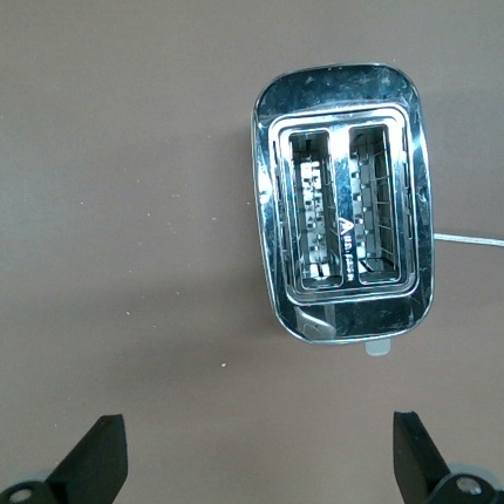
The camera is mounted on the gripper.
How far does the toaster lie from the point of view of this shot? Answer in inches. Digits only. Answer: 15.8
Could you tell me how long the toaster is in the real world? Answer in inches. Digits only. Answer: 9.6
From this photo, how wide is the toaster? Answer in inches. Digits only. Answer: 6.1
